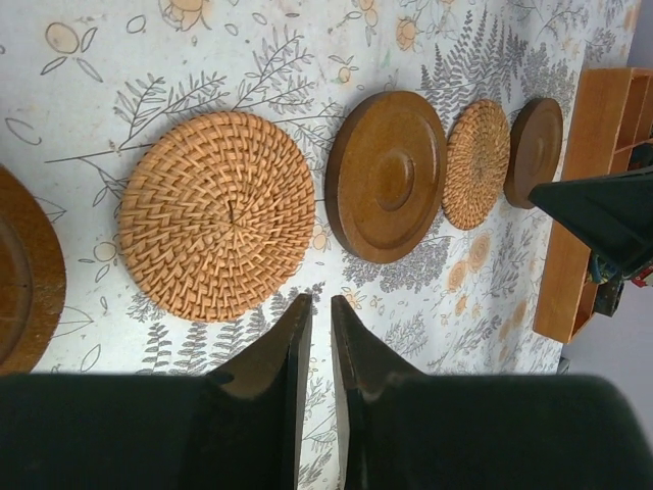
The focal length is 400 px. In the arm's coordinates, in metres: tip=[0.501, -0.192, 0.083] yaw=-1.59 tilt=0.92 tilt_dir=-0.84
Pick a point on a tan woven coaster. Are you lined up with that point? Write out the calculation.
Tan woven coaster: at (216, 218)
Spot straight below the gripper: (233, 261)
Offset right in the picture ~ -0.006 m
Offset up in the picture ~ 0.022 m
Picture right, in the arm's axes = (cos(yaw), sin(yaw)) = (cos(-1.59), sin(-1.59)) = (-0.019, -1.000)
Picture up, in the arm's axes = (-sin(yaw), cos(yaw)) = (1.000, -0.019)
Move = offset right * picture right + offset up * picture up = -0.006 * (-0.019, -1.000) + 0.022 * (1.000, -0.019) = (0.022, 0.006) m
Goal = tip + move = (0.501, -0.192) + (0.022, 0.006) = (0.523, -0.186) m
Length of the move = sqrt(0.022**2 + 0.006**2) = 0.023 m
Lined up (within 0.02 m)? 0.023 >= 0.02, so no
